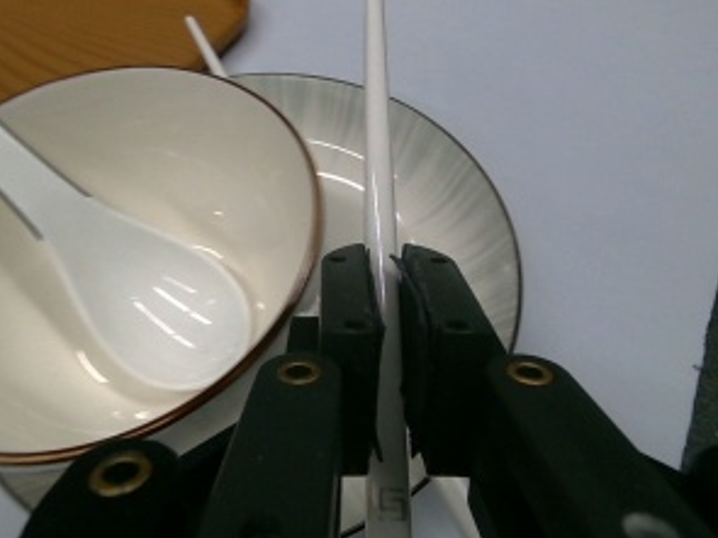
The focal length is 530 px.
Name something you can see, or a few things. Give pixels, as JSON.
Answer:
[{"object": "white chopstick", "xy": [378, 161]}]

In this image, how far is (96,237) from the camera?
15.3 cm

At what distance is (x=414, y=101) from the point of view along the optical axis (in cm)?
25.1

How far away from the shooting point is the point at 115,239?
0.509ft

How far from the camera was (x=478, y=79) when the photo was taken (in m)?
0.259

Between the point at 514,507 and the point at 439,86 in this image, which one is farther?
the point at 439,86

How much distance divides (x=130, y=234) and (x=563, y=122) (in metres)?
0.192

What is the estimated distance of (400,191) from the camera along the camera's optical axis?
206mm

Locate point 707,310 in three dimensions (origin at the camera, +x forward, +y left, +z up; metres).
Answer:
(0.194, -0.125, -0.015)

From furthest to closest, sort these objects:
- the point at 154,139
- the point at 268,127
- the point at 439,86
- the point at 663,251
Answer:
the point at 439,86 → the point at 663,251 → the point at 154,139 → the point at 268,127

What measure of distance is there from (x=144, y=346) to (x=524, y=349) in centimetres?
12.5

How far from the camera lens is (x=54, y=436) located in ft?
0.444

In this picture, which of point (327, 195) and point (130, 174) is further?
point (327, 195)

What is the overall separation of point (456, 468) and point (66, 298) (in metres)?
0.128

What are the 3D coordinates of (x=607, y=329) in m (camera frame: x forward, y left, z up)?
(0.191, -0.088, -0.022)

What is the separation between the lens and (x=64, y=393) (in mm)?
153

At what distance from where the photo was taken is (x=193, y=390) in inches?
5.84

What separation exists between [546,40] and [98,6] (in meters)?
0.245
